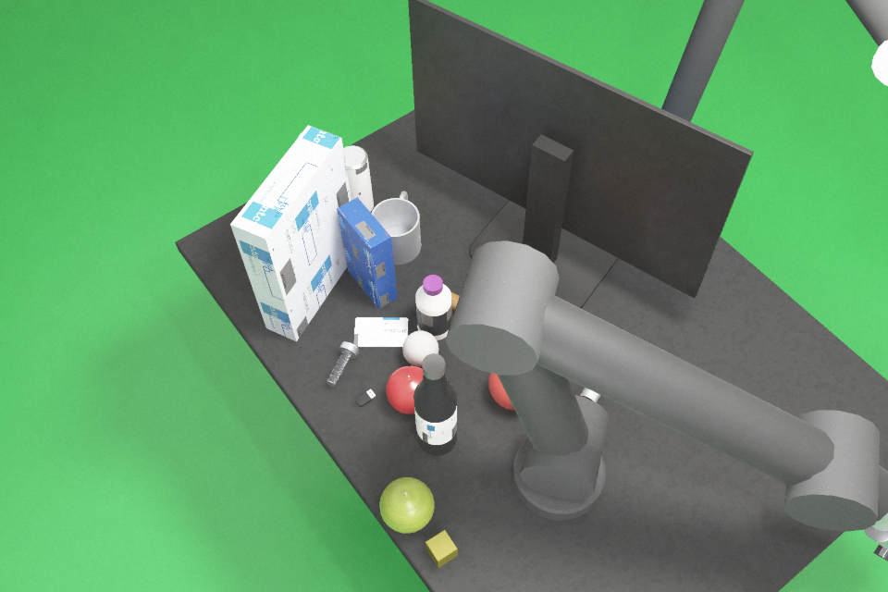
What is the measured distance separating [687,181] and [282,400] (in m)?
1.273

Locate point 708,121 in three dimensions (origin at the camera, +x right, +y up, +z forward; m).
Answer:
(0.773, 0.510, 2.663)

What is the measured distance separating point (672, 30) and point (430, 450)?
6.604 feet

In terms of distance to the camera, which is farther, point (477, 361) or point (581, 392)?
point (581, 392)

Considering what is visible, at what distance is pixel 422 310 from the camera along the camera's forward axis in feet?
4.588

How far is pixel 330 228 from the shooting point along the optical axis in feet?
4.655

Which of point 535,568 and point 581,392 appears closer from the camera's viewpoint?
point 535,568

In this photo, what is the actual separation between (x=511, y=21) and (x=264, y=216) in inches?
74.21

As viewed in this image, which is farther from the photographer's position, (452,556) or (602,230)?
(602,230)

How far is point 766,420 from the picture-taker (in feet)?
3.373

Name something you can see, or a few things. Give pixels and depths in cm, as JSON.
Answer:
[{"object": "plug", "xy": [364, 398], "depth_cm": 140.1}, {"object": "bottle", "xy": [434, 307], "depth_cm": 138.8}]

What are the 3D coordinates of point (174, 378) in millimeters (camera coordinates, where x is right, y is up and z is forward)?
(-660, -203, 2226)

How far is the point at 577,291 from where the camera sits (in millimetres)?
1499

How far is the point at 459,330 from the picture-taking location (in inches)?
37.39

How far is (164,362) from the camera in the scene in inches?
88.65

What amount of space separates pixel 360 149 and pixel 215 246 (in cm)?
30.8

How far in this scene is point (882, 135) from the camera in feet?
8.607

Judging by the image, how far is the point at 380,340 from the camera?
1.464 metres
